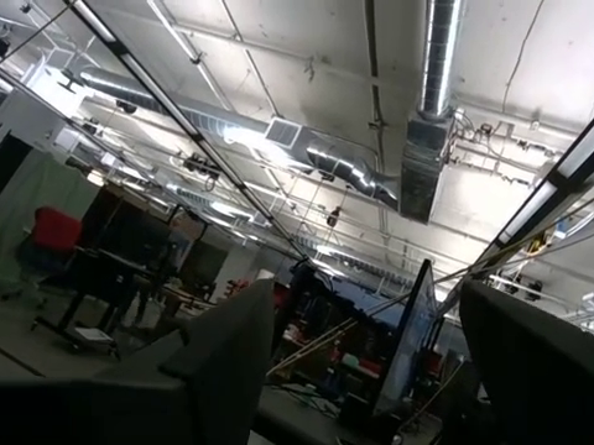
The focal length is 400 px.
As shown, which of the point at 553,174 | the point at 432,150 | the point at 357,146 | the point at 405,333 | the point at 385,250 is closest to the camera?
the point at 405,333

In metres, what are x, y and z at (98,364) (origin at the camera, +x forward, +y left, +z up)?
(3.758, 1.785, -1.283)

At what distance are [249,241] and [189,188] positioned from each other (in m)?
1.15

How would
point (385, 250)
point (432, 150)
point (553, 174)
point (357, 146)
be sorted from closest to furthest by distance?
1. point (553, 174)
2. point (432, 150)
3. point (357, 146)
4. point (385, 250)

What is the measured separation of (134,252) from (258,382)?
16.312ft

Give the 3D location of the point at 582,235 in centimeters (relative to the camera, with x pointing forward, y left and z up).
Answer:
(339.8, -259.2, -11.8)

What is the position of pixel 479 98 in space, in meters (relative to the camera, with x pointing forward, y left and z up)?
(2.647, -1.255, 0.855)

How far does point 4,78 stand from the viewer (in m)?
4.96

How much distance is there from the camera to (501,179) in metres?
3.19

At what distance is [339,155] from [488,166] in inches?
52.57

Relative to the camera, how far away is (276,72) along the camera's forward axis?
340.6cm

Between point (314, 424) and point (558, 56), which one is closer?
point (314, 424)

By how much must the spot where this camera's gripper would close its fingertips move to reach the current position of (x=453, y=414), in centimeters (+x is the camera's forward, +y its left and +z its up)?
(45.9, -21.1, -26.4)

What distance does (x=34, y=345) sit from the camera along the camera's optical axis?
3.56m

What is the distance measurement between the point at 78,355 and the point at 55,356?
261mm

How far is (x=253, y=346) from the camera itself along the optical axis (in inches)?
3.31

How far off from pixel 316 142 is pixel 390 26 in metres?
1.52

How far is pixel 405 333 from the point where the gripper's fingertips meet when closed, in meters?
0.98

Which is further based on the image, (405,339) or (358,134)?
(358,134)

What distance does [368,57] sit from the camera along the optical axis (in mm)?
2770

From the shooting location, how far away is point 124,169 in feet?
18.97

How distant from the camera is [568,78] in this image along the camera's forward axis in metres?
2.20

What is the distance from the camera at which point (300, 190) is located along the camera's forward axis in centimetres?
546.9

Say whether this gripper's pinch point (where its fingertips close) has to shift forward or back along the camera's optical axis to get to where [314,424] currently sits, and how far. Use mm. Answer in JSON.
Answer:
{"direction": "forward", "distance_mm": 968}

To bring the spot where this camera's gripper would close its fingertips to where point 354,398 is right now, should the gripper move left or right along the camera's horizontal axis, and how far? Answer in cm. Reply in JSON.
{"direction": "right", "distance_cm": 16.2}

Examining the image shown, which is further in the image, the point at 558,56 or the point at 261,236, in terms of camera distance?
the point at 261,236

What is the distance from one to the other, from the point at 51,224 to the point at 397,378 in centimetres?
441.2
